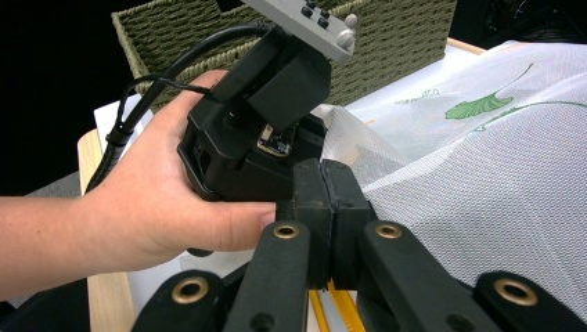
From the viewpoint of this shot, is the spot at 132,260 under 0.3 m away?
Yes

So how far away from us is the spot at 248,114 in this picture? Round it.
The spot at 248,114 sits about 0.13 m away.

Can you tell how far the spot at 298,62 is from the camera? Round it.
That's 0.11 m.

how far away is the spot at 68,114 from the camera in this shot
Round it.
The depth is 1.08 m.

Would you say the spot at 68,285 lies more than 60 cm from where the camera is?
No

